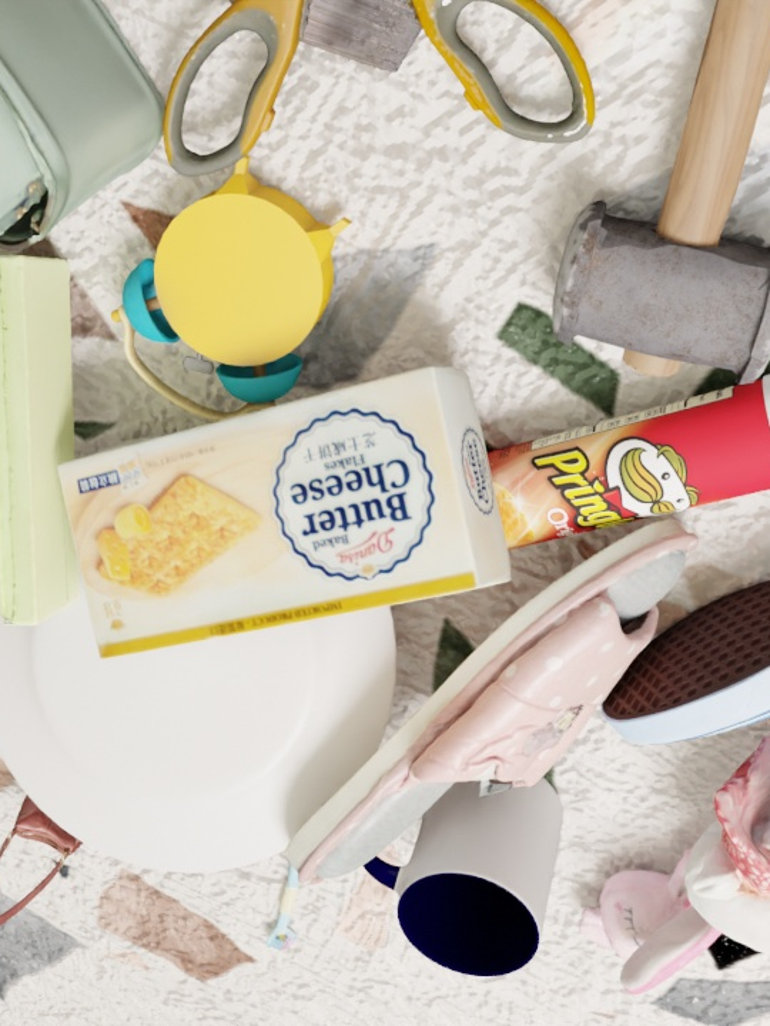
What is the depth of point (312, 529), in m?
0.612
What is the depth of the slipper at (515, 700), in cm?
65.9
